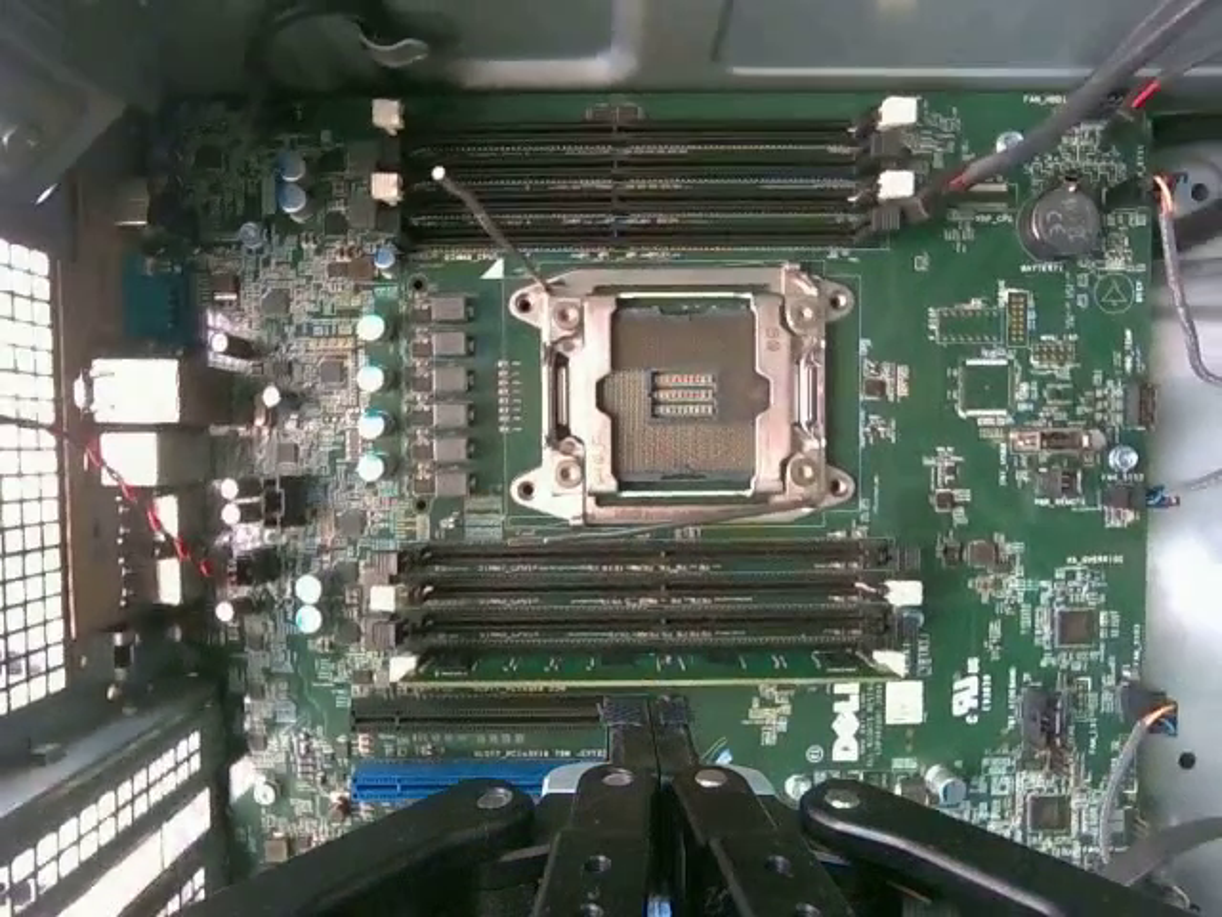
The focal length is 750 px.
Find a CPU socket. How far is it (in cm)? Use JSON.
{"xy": [680, 371], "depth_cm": 22.5}
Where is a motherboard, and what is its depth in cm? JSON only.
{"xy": [778, 453], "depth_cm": 22.3}
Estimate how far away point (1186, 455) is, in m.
0.23
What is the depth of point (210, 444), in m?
0.23
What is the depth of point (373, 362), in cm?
22.8
